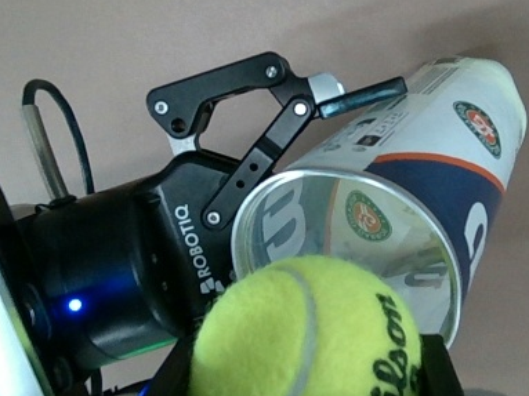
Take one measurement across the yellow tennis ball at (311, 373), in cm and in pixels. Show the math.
Real size ≈ 5.9 cm
Edge pixels: (191, 373), (420, 373)
Apparent size = 420 - 191 = 229 px
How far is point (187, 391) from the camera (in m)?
0.135
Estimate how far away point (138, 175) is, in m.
0.482
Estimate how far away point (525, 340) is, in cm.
38.8
